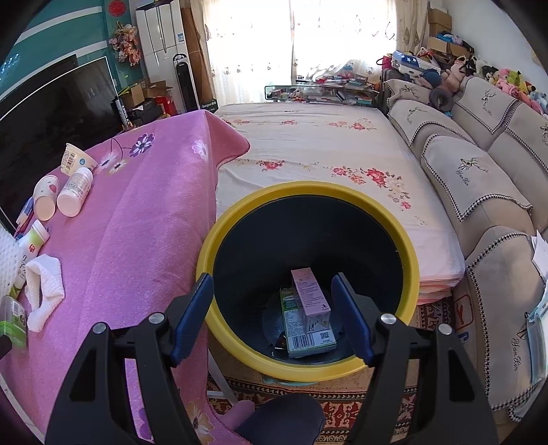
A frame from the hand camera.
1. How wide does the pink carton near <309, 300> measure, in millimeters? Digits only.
38
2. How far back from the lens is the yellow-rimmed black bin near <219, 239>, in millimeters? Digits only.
232
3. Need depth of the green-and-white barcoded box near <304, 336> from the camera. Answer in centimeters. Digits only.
29
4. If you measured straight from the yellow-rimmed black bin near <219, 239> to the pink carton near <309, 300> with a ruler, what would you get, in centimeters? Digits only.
17
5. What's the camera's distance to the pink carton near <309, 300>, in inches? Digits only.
12
